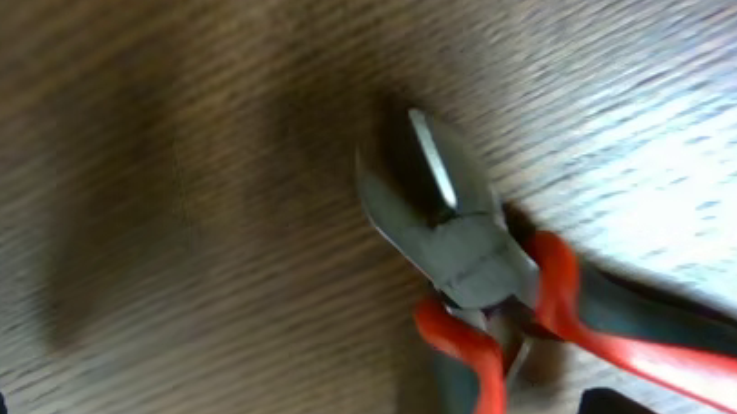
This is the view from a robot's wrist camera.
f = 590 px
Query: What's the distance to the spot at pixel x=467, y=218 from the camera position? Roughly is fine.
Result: The camera is 8cm from the spot at pixel x=467, y=218.
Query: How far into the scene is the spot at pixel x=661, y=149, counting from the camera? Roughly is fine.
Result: 9cm from the camera.
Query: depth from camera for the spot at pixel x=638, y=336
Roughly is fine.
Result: Close to 9cm.
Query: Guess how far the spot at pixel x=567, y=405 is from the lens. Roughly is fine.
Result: Depth: 11cm.
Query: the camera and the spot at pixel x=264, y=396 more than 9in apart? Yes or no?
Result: no
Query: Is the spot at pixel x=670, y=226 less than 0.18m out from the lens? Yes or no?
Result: yes
